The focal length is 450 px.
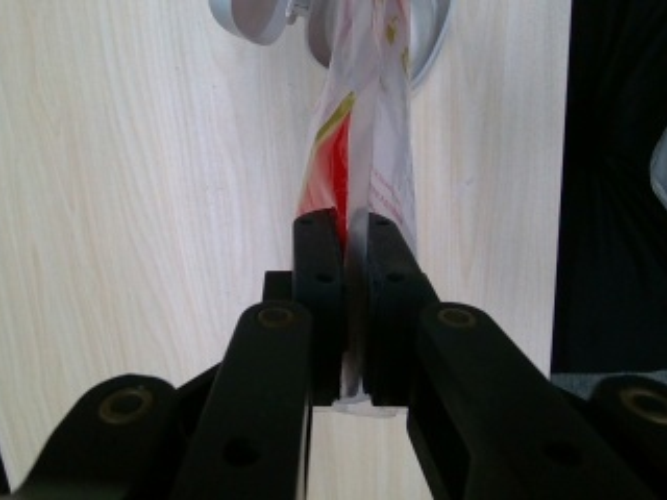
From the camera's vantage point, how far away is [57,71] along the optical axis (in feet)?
1.271

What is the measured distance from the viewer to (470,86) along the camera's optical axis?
0.341 meters

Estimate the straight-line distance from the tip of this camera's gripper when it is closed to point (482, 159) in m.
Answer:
0.278

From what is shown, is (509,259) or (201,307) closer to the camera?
(509,259)

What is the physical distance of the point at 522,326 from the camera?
14.96 inches

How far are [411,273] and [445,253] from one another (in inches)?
11.62

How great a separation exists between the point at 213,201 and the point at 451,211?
0.202m

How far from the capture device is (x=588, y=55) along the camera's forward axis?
1.324 ft

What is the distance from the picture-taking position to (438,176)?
0.361 m

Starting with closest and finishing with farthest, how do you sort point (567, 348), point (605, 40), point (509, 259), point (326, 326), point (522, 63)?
point (326, 326) → point (522, 63) → point (509, 259) → point (605, 40) → point (567, 348)

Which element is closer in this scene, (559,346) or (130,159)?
(130,159)

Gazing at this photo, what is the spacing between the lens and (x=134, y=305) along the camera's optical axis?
0.434 metres

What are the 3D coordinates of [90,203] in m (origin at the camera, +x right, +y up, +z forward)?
(-0.229, 0.044, 0.414)

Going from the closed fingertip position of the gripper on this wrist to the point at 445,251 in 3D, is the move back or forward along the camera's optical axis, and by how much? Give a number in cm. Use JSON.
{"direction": "forward", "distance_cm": 26.7}

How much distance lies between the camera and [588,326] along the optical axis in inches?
17.35

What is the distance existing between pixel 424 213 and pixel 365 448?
0.232 m

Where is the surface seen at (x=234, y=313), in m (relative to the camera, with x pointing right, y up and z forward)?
(-0.093, -0.059, 0.419)

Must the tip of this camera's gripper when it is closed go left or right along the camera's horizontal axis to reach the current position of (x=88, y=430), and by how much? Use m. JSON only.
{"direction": "left", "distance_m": 0.029}

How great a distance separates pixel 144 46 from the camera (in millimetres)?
370

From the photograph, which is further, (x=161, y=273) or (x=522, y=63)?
(x=161, y=273)

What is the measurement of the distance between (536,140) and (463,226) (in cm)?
8.2

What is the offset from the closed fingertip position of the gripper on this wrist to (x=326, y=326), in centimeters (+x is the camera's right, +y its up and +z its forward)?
(-0.1, -1.9, -2.3)

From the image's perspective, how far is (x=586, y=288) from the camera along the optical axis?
1.420 feet

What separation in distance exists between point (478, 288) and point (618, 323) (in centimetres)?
16.0

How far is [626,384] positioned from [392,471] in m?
0.418

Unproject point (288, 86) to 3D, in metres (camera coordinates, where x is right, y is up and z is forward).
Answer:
(-0.036, 0.131, 0.361)

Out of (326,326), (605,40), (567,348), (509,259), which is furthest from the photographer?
(567,348)
